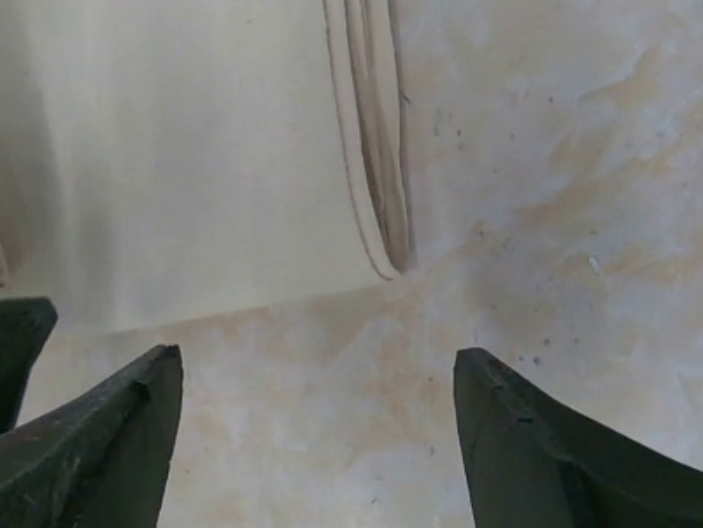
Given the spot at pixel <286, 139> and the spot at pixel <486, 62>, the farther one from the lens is the spot at pixel <286, 139>.
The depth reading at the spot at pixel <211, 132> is 12.3 inches.
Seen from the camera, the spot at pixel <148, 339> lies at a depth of 13.1 inches.
